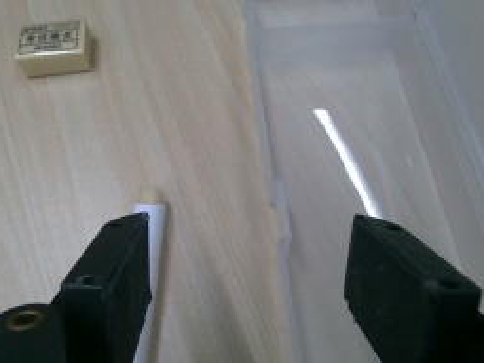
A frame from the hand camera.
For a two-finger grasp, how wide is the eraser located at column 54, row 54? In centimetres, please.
2.3cm
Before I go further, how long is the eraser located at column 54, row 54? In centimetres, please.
3.4cm
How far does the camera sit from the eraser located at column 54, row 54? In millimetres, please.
186mm
